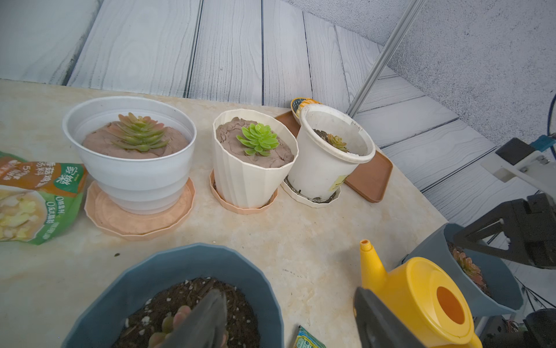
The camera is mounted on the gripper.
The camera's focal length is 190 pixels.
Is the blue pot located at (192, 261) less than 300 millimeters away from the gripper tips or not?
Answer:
yes
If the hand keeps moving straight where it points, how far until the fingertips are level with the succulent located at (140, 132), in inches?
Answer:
7.1 inches
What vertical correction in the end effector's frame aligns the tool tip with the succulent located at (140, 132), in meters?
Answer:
0.033 meters up
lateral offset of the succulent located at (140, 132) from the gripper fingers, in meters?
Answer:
0.180 meters left
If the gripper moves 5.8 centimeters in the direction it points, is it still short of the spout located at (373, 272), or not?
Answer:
yes
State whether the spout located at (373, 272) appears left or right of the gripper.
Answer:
right
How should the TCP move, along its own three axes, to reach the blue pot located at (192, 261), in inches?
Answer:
3.5 inches left, 2.3 inches down, 2.9 inches forward
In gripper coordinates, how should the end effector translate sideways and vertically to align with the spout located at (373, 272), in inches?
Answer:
5.0 inches right, 5.6 inches down
